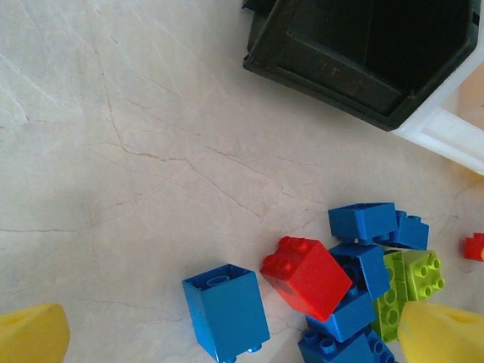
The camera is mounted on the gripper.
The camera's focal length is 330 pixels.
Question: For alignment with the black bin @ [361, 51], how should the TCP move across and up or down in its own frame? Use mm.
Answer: 102 to the right and 61 up

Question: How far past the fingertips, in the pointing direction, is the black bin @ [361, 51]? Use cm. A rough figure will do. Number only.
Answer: 21

